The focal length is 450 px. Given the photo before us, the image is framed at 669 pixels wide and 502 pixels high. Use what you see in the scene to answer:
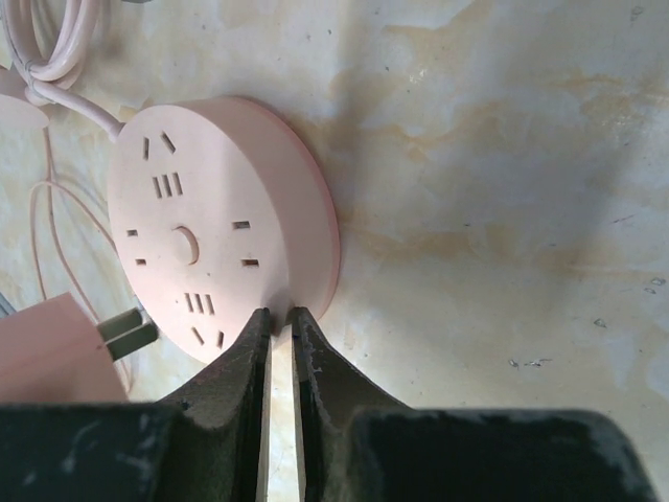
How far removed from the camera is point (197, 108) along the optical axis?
0.141 m

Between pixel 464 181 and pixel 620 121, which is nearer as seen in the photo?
pixel 620 121

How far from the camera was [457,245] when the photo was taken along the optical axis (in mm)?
133

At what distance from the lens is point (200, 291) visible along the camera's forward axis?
0.165 meters

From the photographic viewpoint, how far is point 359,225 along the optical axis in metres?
0.151

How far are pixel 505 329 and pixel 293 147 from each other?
0.085 m

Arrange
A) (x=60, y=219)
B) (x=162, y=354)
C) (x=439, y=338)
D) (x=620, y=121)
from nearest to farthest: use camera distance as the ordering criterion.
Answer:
(x=620, y=121)
(x=439, y=338)
(x=162, y=354)
(x=60, y=219)

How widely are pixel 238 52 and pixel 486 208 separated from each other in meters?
0.103

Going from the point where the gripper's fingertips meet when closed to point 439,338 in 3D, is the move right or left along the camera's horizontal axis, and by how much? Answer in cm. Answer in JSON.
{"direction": "right", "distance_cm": 4.9}

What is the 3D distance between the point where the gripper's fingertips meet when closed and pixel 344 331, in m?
0.030

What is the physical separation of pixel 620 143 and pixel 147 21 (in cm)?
18.0

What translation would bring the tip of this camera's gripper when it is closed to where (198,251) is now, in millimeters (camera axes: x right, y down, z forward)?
(-32, -21, 10)

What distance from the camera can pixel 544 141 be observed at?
0.113 meters

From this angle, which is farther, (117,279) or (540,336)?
(117,279)

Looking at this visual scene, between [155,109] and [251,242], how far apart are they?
5.6 centimetres

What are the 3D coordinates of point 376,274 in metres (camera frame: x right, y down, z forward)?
(0.014, 0.008, 0.153)

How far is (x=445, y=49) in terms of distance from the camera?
120mm

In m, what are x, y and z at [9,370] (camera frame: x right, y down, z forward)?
(-0.077, 0.028, 0.099)

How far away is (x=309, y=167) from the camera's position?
147 mm

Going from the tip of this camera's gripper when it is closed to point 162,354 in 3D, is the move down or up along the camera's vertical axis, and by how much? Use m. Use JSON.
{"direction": "down", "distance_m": 0.040}

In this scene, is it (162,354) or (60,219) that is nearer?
(162,354)

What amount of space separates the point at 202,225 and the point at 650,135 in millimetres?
125

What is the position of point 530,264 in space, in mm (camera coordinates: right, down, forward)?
(51, 3, 123)

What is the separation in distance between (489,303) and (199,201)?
97mm

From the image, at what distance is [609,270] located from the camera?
112mm

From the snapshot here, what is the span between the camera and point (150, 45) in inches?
7.45

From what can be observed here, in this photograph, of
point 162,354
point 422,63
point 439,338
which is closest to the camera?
point 422,63
